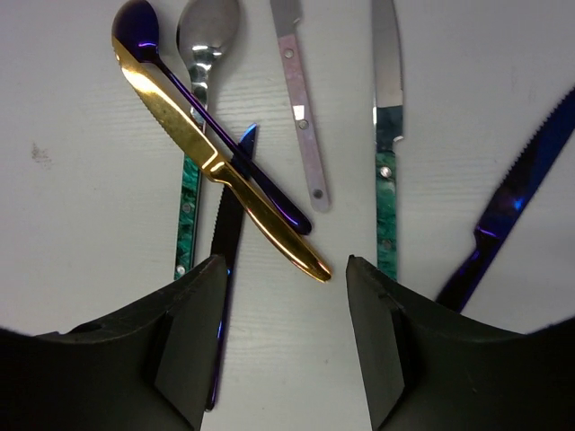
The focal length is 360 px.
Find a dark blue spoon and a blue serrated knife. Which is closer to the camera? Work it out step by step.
Dark blue spoon: at (137, 20), depth ≈ 23.3 cm
Blue serrated knife: at (512, 198), depth ≈ 21.2 cm
Compare the depths: 21.2 < 23.3
Closer to the camera: blue serrated knife
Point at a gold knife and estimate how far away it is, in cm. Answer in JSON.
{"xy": [216, 165], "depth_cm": 23.7}
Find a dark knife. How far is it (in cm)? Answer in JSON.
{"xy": [229, 229], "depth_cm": 24.8}
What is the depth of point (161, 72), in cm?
23.7
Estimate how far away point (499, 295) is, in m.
0.221
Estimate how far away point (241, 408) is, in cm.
26.5
